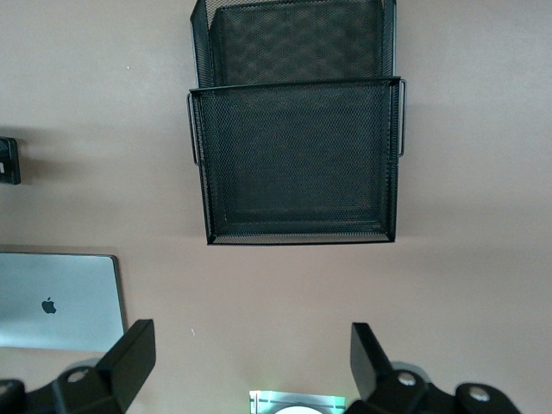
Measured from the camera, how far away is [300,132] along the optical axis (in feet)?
1.48

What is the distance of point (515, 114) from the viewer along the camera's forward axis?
0.51 meters

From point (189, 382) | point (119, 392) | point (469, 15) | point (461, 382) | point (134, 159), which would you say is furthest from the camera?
point (189, 382)

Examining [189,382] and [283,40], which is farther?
[189,382]

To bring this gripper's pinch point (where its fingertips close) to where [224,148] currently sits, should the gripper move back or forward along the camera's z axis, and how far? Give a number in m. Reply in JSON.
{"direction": "forward", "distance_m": 0.296}

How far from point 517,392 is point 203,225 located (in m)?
0.67

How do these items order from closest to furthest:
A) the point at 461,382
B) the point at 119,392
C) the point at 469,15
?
the point at 119,392
the point at 469,15
the point at 461,382

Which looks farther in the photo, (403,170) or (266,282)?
(266,282)

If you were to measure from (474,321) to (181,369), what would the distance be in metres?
0.58

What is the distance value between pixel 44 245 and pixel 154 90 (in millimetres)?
379

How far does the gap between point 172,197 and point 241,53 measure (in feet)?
0.89

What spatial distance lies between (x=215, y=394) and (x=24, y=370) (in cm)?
43.0

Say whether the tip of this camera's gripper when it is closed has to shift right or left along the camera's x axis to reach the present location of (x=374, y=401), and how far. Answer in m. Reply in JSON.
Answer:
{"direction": "right", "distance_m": 0.038}

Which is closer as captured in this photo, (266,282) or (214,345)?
(266,282)

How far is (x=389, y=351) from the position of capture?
63.1cm

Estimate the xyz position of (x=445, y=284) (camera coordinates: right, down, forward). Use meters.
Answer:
(0.296, 0.134, 0.587)

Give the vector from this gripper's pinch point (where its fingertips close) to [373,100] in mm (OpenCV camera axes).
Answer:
(126, -190, 239)

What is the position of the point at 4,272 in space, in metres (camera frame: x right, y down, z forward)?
(-0.548, 0.128, 0.663)

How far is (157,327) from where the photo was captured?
0.67 meters

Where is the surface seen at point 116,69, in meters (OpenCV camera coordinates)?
(-0.269, -0.231, 0.550)

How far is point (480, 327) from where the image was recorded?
600mm

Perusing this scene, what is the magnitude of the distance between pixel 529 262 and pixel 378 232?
1.019 ft

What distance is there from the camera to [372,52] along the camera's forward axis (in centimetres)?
50.5

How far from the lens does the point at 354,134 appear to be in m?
0.45

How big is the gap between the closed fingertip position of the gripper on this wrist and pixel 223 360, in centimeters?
57.6

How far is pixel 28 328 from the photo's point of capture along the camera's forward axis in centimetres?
69.2

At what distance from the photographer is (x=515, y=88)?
1.640 feet
